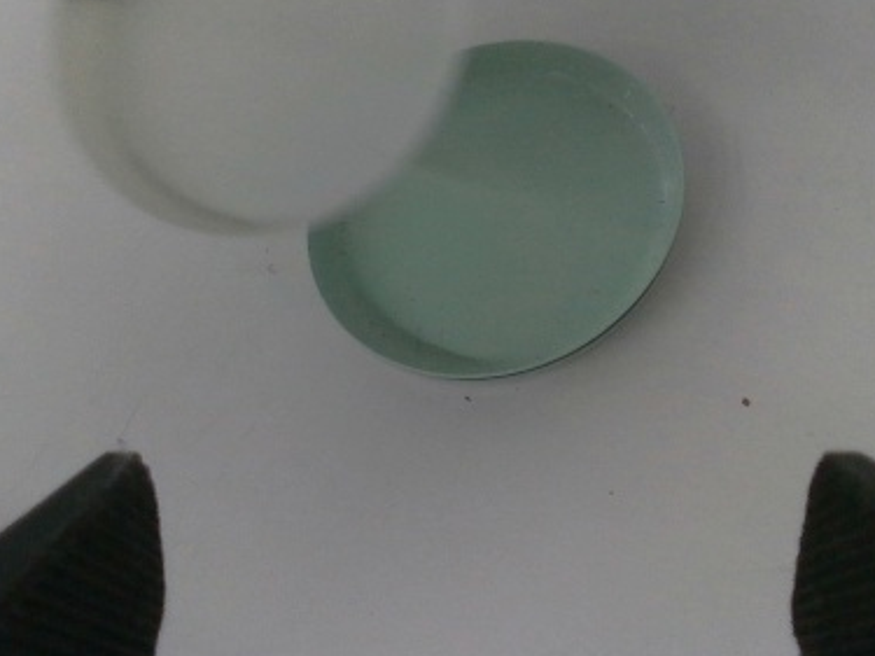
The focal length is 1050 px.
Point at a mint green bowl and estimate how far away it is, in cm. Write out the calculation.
Location: (481, 269)
Edge pixels: (392, 360), (636, 80)
Size in the image = √((636 − 392)² + (360 − 80)²) = 371 px
Physical size ≈ 18.5 cm
Distance = focal length × physical size / size in the image = 1050 × 18.5 / 371 = 52.4 cm
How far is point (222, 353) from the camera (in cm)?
54.0
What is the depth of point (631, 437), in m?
0.461
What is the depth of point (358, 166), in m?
0.453
